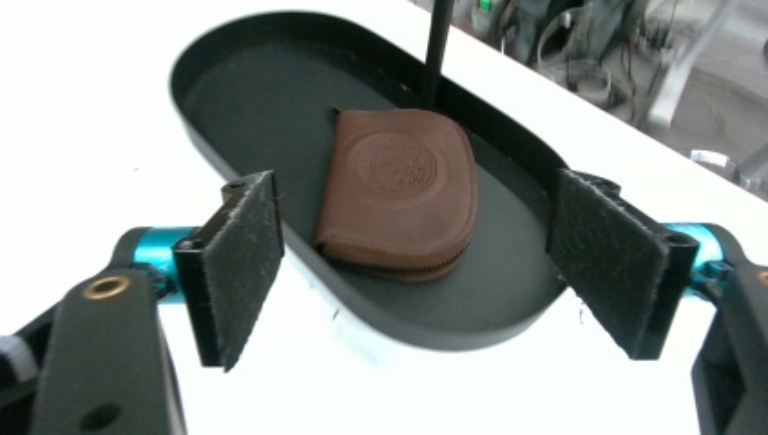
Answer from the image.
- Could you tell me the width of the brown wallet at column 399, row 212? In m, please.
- Approx. 0.081 m
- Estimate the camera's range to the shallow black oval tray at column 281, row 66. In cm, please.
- Approx. 31.3 cm
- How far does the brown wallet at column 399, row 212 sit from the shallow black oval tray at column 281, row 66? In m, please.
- Approx. 0.185 m
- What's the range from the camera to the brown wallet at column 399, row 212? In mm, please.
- Approx. 202 mm
